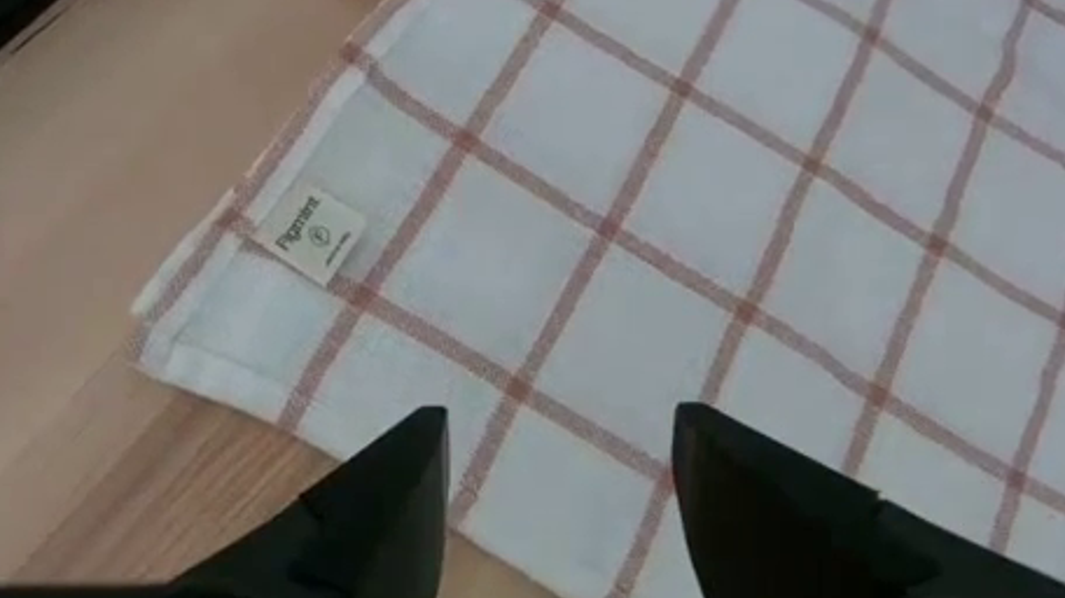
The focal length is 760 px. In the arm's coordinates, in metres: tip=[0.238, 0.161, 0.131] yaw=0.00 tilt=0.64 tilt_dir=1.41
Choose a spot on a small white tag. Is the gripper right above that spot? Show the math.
Small white tag: pixel (311, 227)
Going straight down, the gripper lands at: (484, 495)
Error right in the picture ≈ -0.059 m
Error up in the picture ≈ 0.088 m
Picture right, in the arm's axes = (cos(yaw), sin(yaw)) = (cos(0.00), sin(0.00)) = (1.000, 0.000)
Picture up, in the arm's axes = (-sin(yaw), cos(yaw)) = (0.000, 1.000)
Move = error right * picture right + error up * picture up = -0.059 * (1.000, 0.000) + 0.088 * (0.000, 1.000) = (-0.059, 0.088) m
New position = tip + move = (0.238, 0.161) + (-0.059, 0.088) = (0.179, 0.249) m
Length of the move = sqrt((-0.059)^2 + 0.088^2) = 0.106 m
Lined up (within 0.02 m)? 0.106 >= 0.02, so no
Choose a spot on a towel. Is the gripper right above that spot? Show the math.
Towel: pixel (767, 150)
Going straight down, the gripper lands at: (484, 495)
Error right in the picture ≈ 0.106 m
Error up in the picture ≈ 0.126 m
Picture right, in the arm's axes = (cos(yaw), sin(yaw)) = (cos(0.00), sin(0.00)) = (1.000, 0.000)
Picture up, in the arm's axes = (-sin(yaw), cos(yaw)) = (0.000, 1.000)
Move = error right * picture right + error up * picture up = 0.106 * (1.000, 0.000) + 0.126 * (0.000, 1.000) = (0.106, 0.126) m
New position = tip + move = (0.238, 0.161) + (0.106, 0.126) = (0.344, 0.287) m
Length of the move = sqrt(0.106^2 + 0.126^2) = 0.165 m
Lined up (within 0.02 m)? 0.165 >= 0.02, so no
